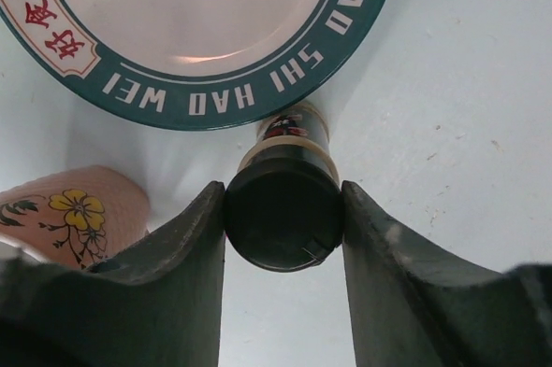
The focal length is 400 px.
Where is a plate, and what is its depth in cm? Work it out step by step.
Position in the image: (192, 19)
Edges: (7, 24), (371, 24)
Span in pixels = 371 - 7 = 364 px
Actual span ≈ 17.6 cm
Depth = focal length × actual span / span in pixels = 400 × 17.6 / 364 = 19.3 cm
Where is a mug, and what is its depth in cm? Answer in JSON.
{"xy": [65, 219], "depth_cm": 15.7}
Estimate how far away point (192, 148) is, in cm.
23.4
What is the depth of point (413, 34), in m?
0.213
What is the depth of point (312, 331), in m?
0.269
